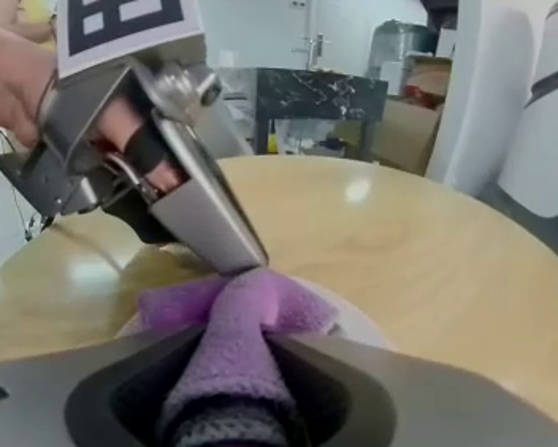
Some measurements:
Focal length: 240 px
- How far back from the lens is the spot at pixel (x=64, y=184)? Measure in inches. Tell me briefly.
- I'd estimate 3.7 in.
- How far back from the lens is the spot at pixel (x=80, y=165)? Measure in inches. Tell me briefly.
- I'd estimate 3.5 in.
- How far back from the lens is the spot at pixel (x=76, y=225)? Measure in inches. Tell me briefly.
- I'd estimate 7.2 in.
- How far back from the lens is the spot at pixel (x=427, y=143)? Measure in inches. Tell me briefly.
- I'd estimate 32.6 in.
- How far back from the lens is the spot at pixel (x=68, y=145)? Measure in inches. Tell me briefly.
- I'd estimate 2.8 in.
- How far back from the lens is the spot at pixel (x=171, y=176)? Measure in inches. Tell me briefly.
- I'd estimate 3.9 in.
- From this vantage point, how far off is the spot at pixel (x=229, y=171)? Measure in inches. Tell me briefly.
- Around 11.9 in.
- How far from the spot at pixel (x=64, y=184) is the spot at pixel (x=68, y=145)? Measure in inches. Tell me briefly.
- ~1.5 in
